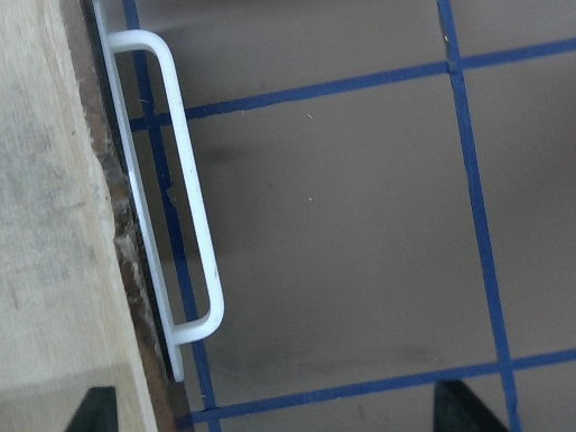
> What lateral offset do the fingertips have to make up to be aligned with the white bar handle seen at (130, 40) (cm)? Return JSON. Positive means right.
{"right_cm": -6.6}
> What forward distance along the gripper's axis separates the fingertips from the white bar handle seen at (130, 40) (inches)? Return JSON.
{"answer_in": 4.7}
